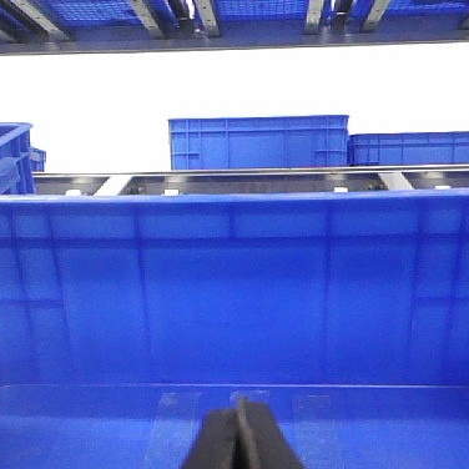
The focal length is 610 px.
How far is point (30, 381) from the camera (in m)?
0.49
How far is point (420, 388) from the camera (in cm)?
47.1
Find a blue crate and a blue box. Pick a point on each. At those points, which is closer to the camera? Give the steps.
Blue crate: pixel (272, 142), depth ≈ 134.4 cm
Blue box: pixel (34, 349), depth ≈ 48.1 cm
Comparison: 48.1 < 134.4
Closer to the camera: blue box
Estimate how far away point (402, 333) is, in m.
0.46
